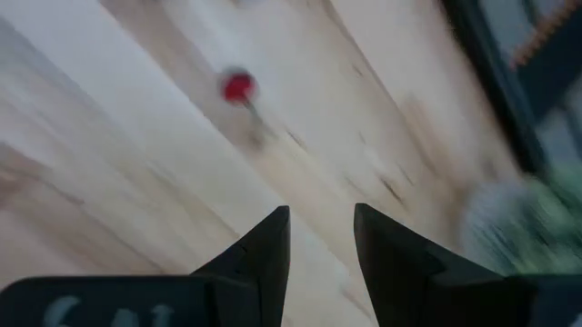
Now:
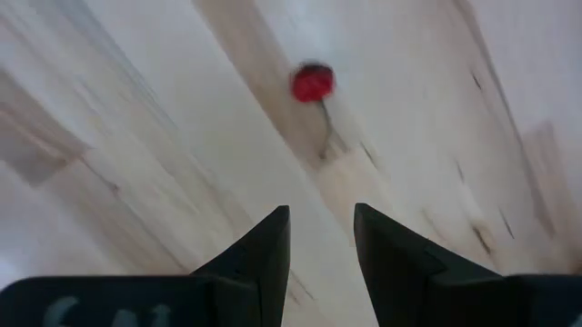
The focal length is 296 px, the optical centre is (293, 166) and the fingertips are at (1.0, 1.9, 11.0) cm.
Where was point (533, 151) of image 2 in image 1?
[408, 115]
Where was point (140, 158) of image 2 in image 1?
[99, 170]
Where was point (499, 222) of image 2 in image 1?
[399, 173]
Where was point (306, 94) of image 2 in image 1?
[234, 95]
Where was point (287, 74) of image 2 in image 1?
[216, 81]
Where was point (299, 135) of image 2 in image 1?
[234, 128]
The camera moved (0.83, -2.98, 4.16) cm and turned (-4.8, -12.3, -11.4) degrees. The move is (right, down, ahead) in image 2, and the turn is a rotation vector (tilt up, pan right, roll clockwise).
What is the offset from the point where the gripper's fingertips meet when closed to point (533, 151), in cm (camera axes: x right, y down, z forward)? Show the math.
Same point in image 1: (408, 115)
Lens distortion: small
With the camera's turn undone = (408, 115) rotated by (4.8, 12.3, 11.4) degrees = (504, 115)
Shift in y = 115 − 151 = -36 px
Pixels from centre = 115 − 166 = -51 px
Depth = (focal length × move down − pixels from centre × move ahead) ÷ shift = (296 × (-2.98) − (-51) × 4.16) ÷ (-36) = (-882.08 − (-212.16)) ÷ (-36) = -669.92 ÷ (-36) = 18.6 cm
Right of the camera ≈ 15.3 cm
Down from the camera ≈ -1.0 cm
From the fingertips = (right, down, depth) − fingertips = (15.3, -1.0, 18.6) − (1.0, 1.9, 11.0) = (14.3, -2.9, 7.6) cm
If I closed now, would that point be between the fingertips? no
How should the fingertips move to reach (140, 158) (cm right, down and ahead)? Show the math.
Same point in image 1: (99, 170)
Lens distortion: small
With the camera's turn undone = (99, 170) rotated by (4.8, 12.3, 11.4) degrees = (183, 117)
Shift in x = 183 − 140 = 43 px
Pixels from centre = 183 − 293 = -110 px
Depth = (focal length × move right − pixels from centre × move ahead) ÷ shift = (296 × 0.83 − (-110) × 4.16) ÷ 43 = (245.68 − (-457.6)) ÷ 43 = 703.28 ÷ 43 = 16.4 cm
Right of the camera = (x − centre x) × depth ÷ focal length = (140 − 293) × 16.4 ÷ 296 = -8.5 cm
Down from the camera = (y − centre y) × depth ÷ focal length = (158 − 166) × 16.4 ÷ 296 = -0.4 cm
From the fingertips = (right, down, depth) − fingertips = (-8.5, -0.4, 16.4) − (1.0, 1.9, 11.0) = (-9.5, -2.3, 5.4) cm
If I closed now, would that point be between the fingertips? no
